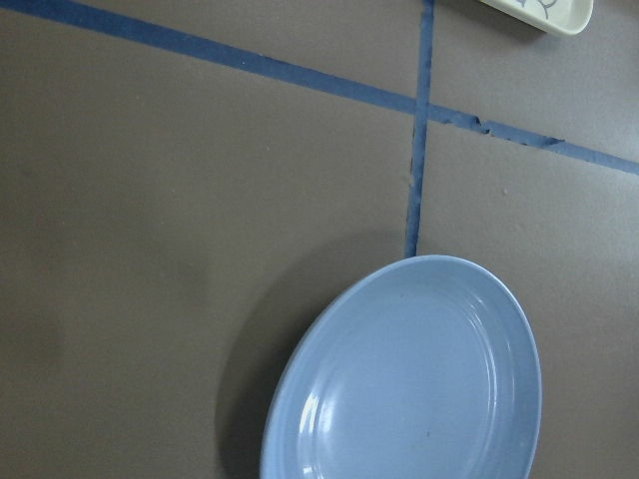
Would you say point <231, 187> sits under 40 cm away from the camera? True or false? true
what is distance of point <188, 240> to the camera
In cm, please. 21.4
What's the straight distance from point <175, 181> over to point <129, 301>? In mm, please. 57
